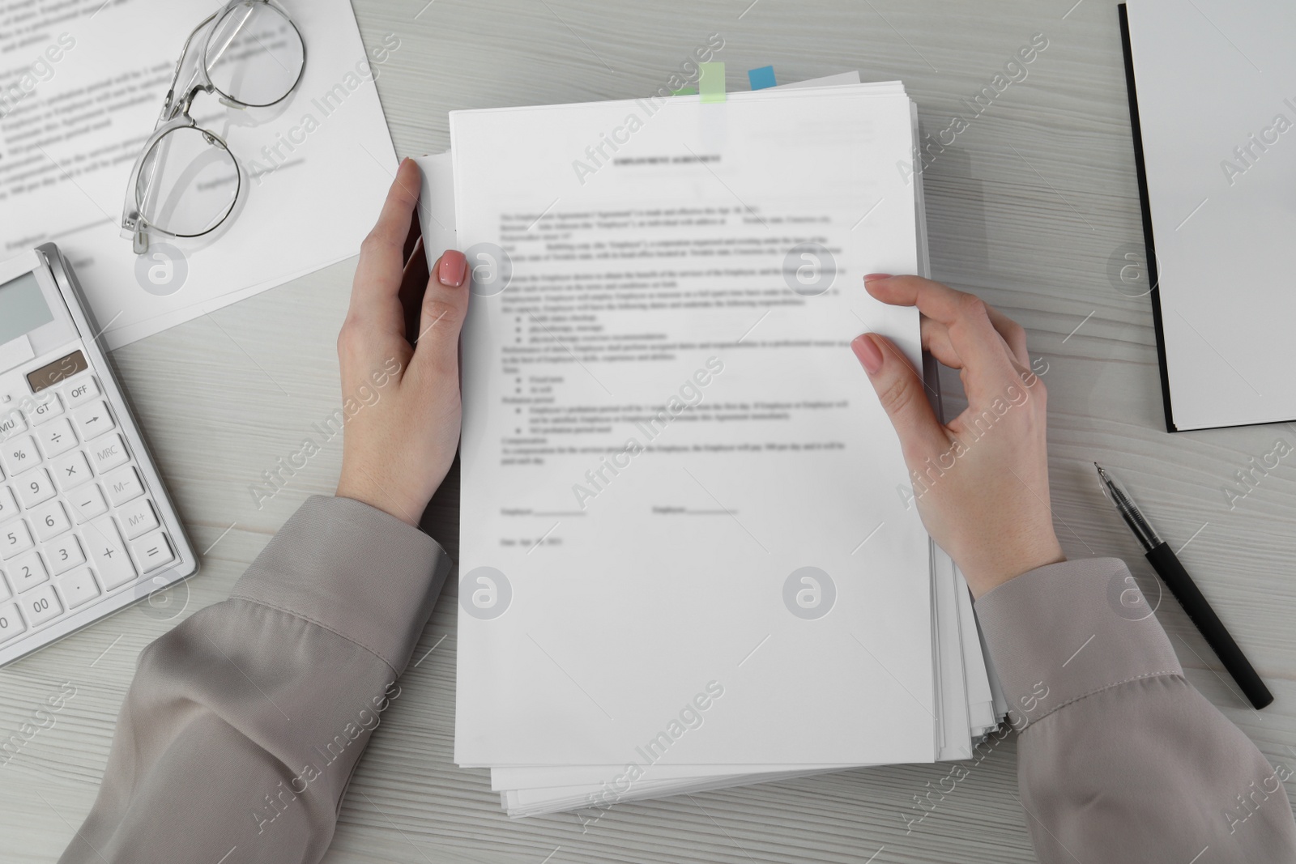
[INFO] approx. length of the black pen located at [1187, 595]: 13.2 cm
[INFO] width of the paper document on table located at [690, 434]: 18.8 cm
[INFO] the paper document on table located at [690, 434] z-depth: 39.9 cm
[INFO] width (the black pen located at [1187, 595]): 0.9 cm
[INFO] the eyeglass lens located at [187, 183] aperture needed: 4.7 cm
[INFO] the paper document on table located at [690, 434] long side: 29.4 cm
